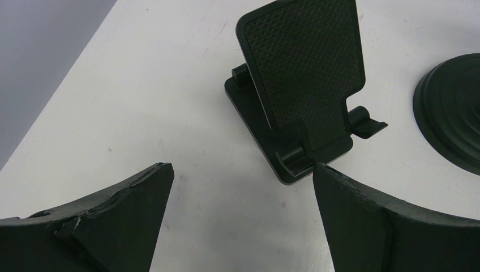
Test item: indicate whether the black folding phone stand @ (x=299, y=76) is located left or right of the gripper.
Right.
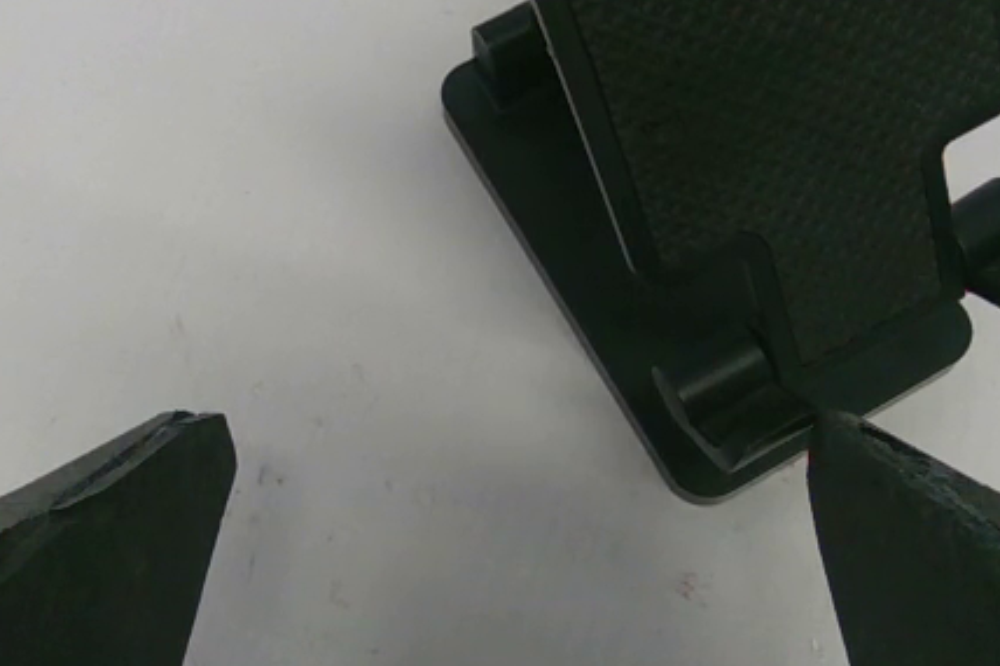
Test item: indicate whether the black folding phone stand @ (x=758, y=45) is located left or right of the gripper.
Right.
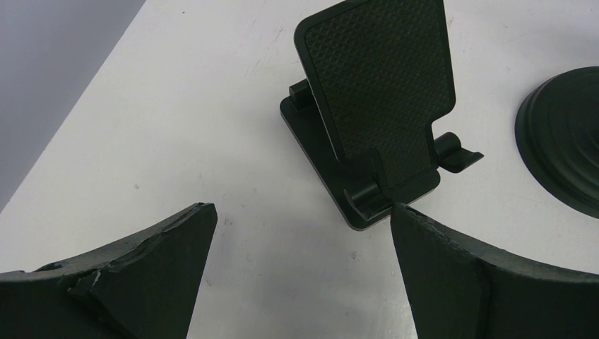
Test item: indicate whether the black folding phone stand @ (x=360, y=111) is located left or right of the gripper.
Right.
